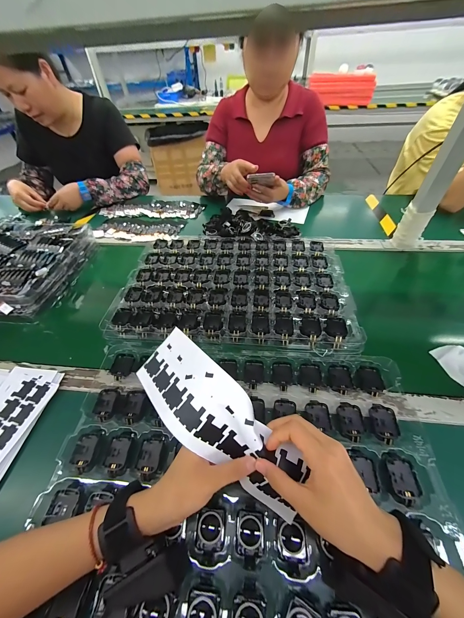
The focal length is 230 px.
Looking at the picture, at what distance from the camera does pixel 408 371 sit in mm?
1051

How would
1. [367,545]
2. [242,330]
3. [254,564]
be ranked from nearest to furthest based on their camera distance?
[367,545] → [254,564] → [242,330]

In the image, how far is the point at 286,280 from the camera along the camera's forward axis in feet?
1.71

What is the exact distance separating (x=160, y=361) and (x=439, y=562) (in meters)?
0.32

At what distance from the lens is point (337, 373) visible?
38.4 cm

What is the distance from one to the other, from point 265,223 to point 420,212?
0.37m

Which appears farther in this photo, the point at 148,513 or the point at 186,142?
the point at 186,142

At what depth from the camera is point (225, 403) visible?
10.01 inches

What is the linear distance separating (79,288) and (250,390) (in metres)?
0.55

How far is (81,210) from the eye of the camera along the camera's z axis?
844mm

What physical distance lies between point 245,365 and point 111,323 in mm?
275

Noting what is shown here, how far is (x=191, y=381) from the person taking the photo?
0.900ft

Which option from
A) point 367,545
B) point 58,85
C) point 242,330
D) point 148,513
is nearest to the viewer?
point 367,545

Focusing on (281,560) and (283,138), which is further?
(283,138)

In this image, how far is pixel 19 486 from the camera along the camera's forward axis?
0.34 m

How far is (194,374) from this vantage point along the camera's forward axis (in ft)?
0.91

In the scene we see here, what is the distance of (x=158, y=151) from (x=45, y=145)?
1.49 metres

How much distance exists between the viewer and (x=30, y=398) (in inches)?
15.18

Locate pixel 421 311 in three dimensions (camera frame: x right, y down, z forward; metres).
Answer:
(0.798, 0.013, 0.983)

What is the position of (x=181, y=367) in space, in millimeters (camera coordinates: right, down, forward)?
(-64, 74, 294)

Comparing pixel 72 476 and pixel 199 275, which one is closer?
pixel 72 476

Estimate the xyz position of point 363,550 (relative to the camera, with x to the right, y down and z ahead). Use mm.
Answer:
(108, 198, 192)

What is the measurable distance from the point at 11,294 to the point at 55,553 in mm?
486
